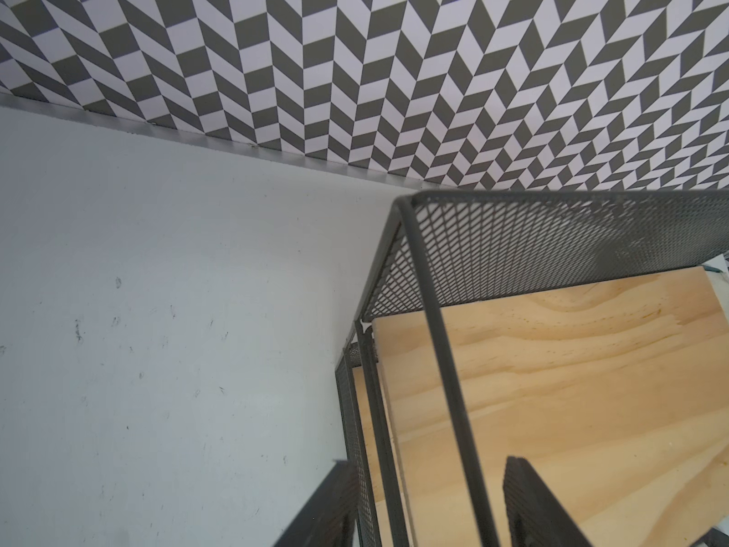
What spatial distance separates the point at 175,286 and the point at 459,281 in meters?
0.263

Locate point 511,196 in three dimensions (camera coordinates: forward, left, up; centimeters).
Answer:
(9.4, -4.8, 2.3)

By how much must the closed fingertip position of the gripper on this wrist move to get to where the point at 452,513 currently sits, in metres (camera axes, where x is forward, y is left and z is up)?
(0.035, -0.024, -0.045)

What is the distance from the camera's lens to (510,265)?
0.455ft

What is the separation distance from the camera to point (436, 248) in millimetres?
111

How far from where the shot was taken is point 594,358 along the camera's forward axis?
0.170 m

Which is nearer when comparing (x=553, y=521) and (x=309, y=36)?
(x=553, y=521)

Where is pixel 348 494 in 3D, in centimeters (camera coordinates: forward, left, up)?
(7.9, 0.4, -5.4)

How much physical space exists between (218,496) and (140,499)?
0.167ft

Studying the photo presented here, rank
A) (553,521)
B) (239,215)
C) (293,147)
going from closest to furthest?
(553,521)
(239,215)
(293,147)

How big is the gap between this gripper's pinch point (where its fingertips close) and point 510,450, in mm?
91

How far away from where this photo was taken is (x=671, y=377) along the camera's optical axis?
17.2 centimetres

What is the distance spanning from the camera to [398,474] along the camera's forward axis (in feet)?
0.439

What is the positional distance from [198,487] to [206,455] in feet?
0.068

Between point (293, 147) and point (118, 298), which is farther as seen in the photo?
point (293, 147)

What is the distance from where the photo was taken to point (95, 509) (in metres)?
0.239

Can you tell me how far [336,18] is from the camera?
0.841 ft

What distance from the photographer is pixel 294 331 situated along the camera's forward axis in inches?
11.97

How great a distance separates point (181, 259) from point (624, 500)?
0.374 m

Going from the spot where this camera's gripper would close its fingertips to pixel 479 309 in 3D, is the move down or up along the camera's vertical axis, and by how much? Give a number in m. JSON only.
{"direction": "up", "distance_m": 0.034}

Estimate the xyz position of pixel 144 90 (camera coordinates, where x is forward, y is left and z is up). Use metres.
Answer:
(0.320, 0.196, 0.155)

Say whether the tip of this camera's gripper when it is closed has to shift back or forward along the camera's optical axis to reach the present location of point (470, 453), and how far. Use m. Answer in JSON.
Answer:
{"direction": "back", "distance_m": 0.022}

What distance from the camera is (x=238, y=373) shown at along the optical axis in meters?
0.283

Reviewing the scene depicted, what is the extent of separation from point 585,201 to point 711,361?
203mm

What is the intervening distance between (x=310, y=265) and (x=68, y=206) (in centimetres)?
20.3

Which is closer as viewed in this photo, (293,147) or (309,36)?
(309,36)

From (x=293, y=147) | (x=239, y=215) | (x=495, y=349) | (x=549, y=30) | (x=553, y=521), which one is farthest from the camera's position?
(x=293, y=147)
